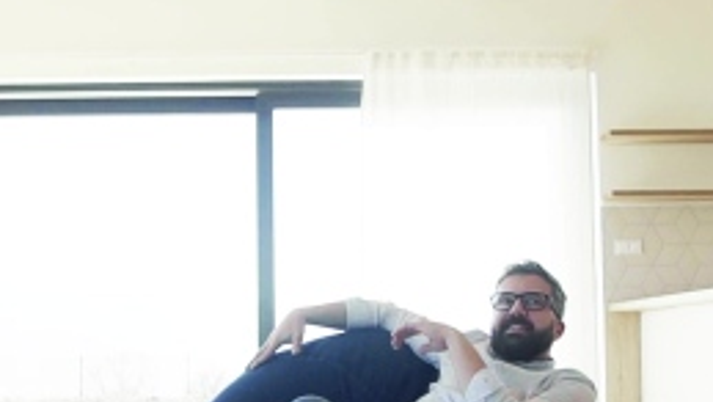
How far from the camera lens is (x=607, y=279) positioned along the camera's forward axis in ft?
19.8

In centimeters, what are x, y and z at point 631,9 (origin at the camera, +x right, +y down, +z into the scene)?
(171, -118, 633)

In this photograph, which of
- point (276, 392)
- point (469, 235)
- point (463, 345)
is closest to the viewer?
point (463, 345)

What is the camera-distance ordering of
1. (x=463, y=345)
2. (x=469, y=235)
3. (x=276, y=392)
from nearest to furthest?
(x=463, y=345) → (x=276, y=392) → (x=469, y=235)

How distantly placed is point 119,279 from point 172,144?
1021 millimetres

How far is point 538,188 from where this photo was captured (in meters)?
6.12

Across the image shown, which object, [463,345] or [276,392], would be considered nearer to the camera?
[463,345]

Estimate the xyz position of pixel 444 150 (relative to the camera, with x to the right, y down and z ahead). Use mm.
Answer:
(537, -303, 6090)

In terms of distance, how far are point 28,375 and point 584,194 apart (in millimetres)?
3840

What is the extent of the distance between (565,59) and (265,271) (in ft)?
7.51

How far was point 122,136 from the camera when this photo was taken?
661cm

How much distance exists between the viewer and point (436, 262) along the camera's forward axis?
5981 millimetres

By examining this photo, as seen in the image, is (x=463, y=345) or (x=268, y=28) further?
(x=268, y=28)

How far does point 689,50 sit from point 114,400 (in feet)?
14.5

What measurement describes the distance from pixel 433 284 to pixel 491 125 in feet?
3.46

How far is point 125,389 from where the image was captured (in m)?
6.64

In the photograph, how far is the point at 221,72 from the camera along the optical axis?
6.19 metres

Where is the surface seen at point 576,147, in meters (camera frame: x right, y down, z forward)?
(1.36, -0.32, 6.17)

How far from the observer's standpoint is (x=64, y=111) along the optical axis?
20.9ft

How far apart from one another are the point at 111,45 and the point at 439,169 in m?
2.17

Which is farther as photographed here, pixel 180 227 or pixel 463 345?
pixel 180 227

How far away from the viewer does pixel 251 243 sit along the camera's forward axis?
632 cm

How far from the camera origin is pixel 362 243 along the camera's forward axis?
19.7 ft
